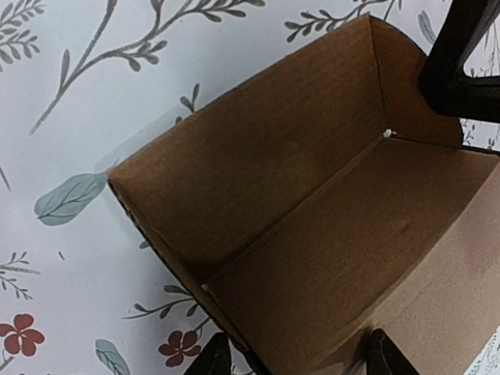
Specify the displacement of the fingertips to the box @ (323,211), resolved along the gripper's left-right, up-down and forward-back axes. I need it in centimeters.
1.0 cm right, 1.7 cm up, 4.9 cm forward
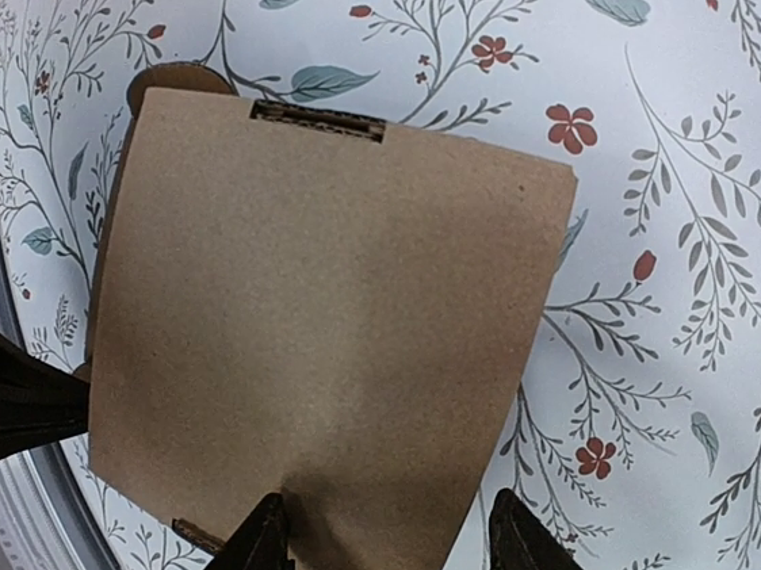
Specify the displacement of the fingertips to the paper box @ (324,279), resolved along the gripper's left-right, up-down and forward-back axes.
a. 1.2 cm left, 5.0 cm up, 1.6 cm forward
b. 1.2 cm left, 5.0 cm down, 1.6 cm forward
a
